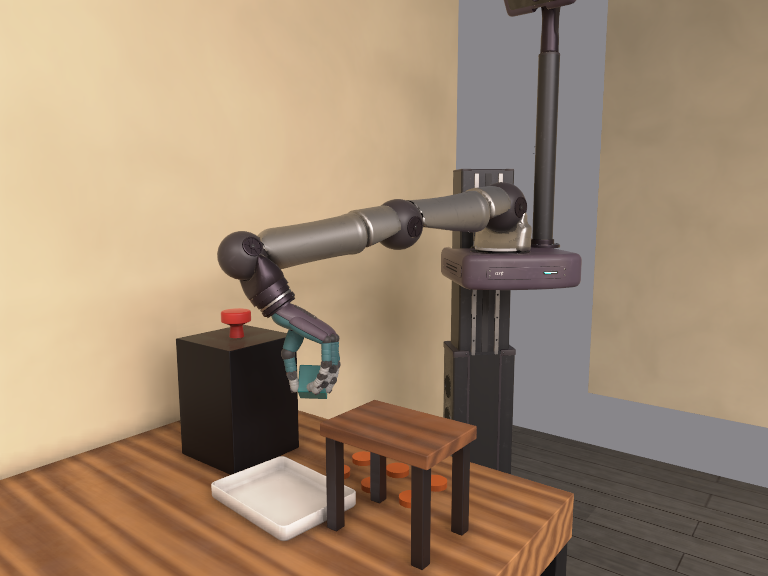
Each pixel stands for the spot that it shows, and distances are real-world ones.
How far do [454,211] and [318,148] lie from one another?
54.0cm

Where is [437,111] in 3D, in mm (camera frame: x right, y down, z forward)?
(182, -601, 2045)

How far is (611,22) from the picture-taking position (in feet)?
12.092

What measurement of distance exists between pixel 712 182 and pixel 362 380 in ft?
8.805

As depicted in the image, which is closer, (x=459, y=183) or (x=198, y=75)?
(x=198, y=75)

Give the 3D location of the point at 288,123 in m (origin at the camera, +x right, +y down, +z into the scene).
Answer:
(-0.241, -0.416, 1.517)

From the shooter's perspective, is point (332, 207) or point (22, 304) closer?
point (22, 304)

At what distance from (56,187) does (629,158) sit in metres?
3.428

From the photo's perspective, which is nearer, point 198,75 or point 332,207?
point 198,75

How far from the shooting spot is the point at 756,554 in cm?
222.4

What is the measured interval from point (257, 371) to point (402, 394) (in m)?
1.010

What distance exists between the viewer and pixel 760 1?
3.216 meters

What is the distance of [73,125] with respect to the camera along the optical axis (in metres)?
1.103

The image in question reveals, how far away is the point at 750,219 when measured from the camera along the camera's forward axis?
3365 millimetres

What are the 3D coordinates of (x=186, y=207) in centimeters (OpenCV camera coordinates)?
(-43.0, -17.5, 130.6)

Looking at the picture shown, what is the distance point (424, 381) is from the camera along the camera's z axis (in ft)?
7.004

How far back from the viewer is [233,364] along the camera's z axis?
104.3cm

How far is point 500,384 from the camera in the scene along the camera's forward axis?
159.0 centimetres

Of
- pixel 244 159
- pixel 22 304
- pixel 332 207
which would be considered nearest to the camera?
pixel 22 304

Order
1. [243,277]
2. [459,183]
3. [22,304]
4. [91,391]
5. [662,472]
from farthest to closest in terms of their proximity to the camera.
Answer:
[662,472] → [459,183] → [91,391] → [22,304] → [243,277]

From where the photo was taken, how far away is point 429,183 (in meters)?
2.046

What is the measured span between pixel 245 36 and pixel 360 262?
2.276ft

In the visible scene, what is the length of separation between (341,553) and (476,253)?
758mm
